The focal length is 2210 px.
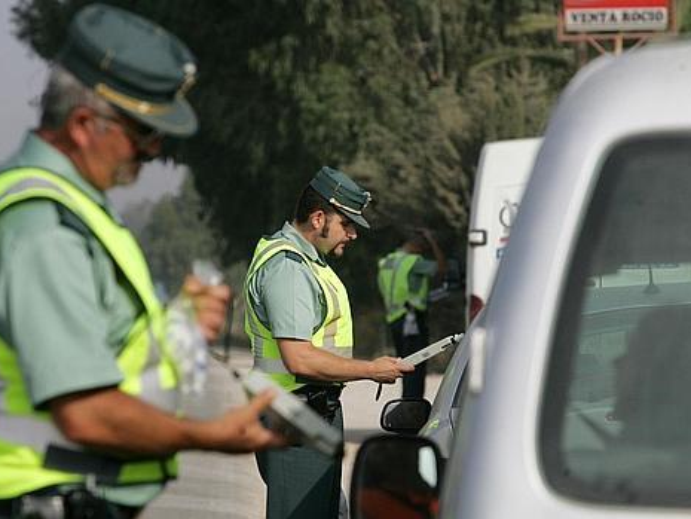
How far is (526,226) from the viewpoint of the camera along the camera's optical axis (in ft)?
11.4

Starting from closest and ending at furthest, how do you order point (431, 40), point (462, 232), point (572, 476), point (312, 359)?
1. point (572, 476)
2. point (312, 359)
3. point (462, 232)
4. point (431, 40)

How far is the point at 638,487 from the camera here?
3.36m

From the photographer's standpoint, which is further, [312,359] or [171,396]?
[312,359]

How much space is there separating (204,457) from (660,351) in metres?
14.1

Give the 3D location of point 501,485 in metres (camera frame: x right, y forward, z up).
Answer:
(0.24, 3.35, -0.34)

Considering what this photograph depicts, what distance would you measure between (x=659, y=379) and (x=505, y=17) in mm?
41839

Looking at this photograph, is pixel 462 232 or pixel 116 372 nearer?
pixel 116 372

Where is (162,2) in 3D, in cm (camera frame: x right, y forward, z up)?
(-376, 4544, 528)

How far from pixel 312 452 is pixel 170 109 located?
3284 mm

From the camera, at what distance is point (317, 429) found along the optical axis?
376cm

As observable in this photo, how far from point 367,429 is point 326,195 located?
1009 centimetres

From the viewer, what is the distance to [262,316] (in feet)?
23.8

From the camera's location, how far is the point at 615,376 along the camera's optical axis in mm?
3750

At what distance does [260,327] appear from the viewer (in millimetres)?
7295

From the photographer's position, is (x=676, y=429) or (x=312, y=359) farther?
(x=312, y=359)

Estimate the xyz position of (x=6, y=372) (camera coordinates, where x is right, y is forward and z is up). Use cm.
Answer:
(-58, 378, -19)

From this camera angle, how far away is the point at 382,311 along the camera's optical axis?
147ft

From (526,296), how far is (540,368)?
11 centimetres

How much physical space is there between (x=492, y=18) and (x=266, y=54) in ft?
15.4

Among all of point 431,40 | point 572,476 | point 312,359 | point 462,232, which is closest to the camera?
point 572,476

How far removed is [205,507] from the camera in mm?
13127

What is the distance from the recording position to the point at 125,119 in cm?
386
